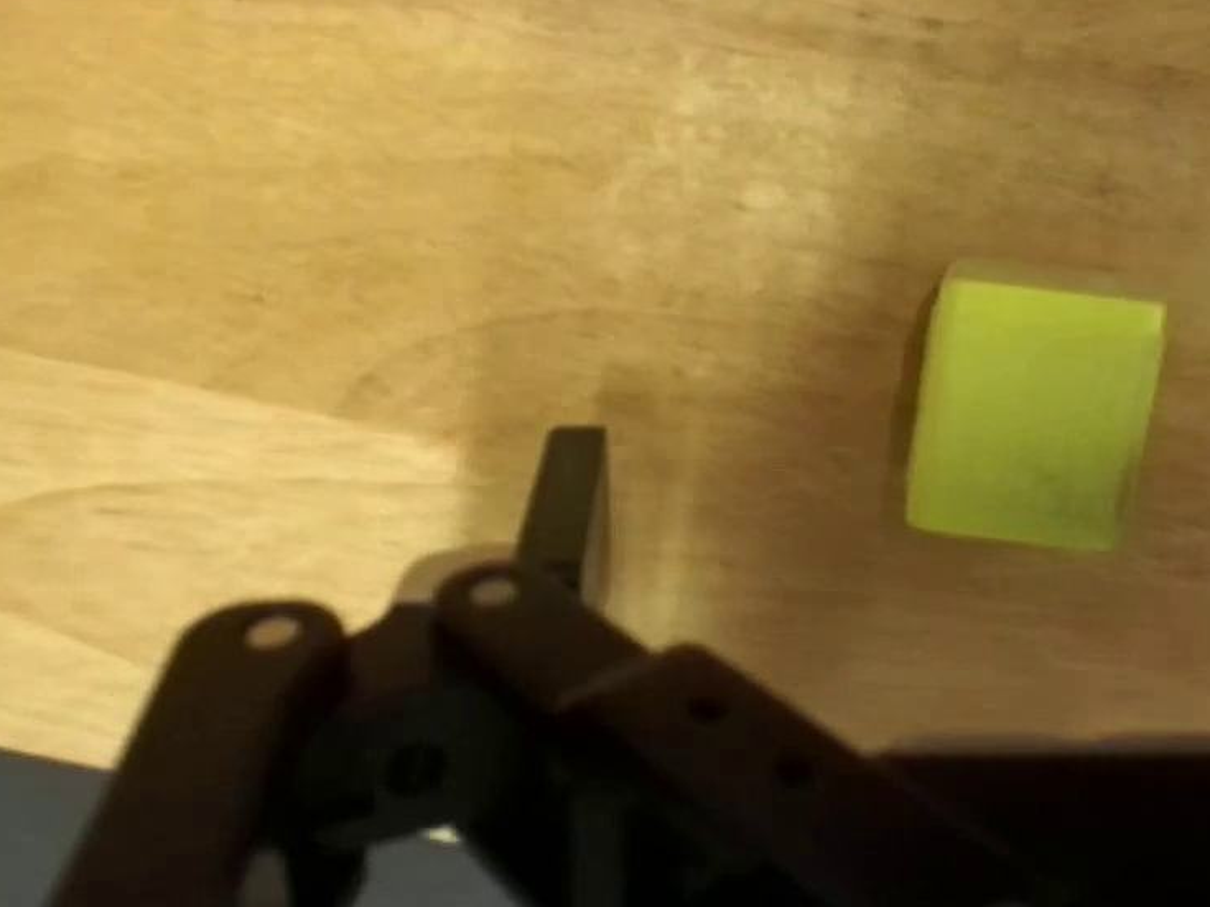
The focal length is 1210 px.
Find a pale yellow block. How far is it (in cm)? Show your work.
Pixel: (1034, 417)
Opposite edges: (1010, 543), (1055, 275)
Apparent size = √((1055 - 1010)² + (543 - 275)²) = 272 px
Physical size ≈ 3.5 cm
Depth = focal length · physical size / apparent size = 1210 · 3.5 / 272 = 15.6 cm
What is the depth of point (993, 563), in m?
0.190
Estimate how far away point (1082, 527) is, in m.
0.157
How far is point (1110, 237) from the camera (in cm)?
17.8
